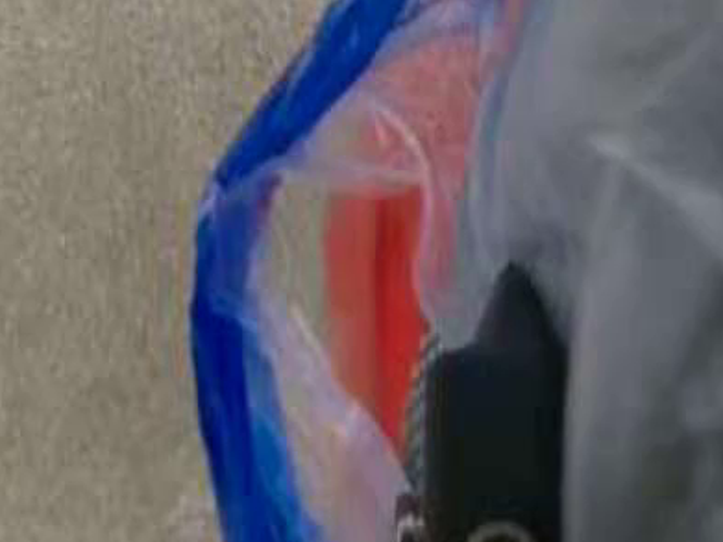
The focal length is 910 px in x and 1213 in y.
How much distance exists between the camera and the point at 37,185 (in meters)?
0.42

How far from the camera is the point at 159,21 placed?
1.410 feet

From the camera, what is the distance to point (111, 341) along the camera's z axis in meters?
0.42

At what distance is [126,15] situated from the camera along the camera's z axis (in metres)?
0.43

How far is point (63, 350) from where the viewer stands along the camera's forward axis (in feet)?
1.37

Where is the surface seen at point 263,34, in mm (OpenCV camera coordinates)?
(-45, -84, 441)

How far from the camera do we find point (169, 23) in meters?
0.43

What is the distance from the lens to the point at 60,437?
0.42 metres

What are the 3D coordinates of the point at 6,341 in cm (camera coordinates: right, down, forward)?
(-15.4, 2.4, 41.2)

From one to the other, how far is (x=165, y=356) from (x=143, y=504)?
0.173 feet

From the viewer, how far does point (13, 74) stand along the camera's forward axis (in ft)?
1.36

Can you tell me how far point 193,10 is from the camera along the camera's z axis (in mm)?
433

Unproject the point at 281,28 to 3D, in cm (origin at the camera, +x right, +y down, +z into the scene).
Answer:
(-3.7, -8.7, 44.4)
